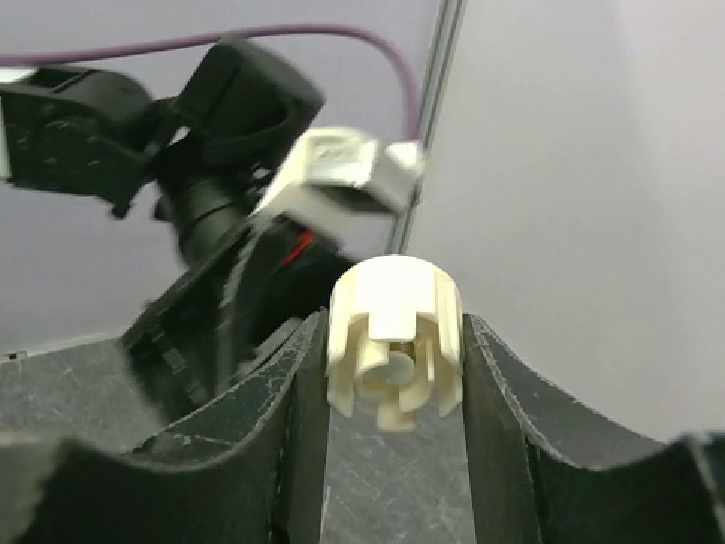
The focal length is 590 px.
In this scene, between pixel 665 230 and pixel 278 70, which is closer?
pixel 278 70

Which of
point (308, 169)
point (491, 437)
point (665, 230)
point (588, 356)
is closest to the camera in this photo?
point (491, 437)

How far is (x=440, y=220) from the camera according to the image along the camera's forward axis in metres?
1.053

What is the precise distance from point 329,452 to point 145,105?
0.514 meters

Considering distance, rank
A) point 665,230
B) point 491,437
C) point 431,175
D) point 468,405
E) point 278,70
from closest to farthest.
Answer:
point 491,437
point 468,405
point 278,70
point 665,230
point 431,175

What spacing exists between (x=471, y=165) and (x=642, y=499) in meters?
0.957

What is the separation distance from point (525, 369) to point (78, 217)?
0.815 m

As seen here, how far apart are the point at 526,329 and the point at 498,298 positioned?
7.4 centimetres

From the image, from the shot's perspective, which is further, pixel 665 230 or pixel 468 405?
pixel 665 230

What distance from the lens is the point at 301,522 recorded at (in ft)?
0.322

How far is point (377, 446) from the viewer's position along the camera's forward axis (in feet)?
2.468

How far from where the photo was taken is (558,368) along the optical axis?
2.892ft

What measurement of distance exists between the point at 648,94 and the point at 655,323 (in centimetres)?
29.3

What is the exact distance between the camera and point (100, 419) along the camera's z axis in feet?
2.369

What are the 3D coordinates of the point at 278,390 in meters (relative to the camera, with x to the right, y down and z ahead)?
(-0.014, 0.019, 0.098)

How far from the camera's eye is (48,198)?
2.525ft

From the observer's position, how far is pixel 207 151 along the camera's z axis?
0.332 metres

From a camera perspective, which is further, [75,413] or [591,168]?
[591,168]

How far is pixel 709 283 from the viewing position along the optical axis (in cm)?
67.1

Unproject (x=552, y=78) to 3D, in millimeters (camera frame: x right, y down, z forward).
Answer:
(271, -277, 806)

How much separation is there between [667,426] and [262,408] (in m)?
0.797

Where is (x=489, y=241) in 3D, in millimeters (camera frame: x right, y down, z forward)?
(212, -51, 960)

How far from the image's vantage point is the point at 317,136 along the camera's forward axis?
28.1cm
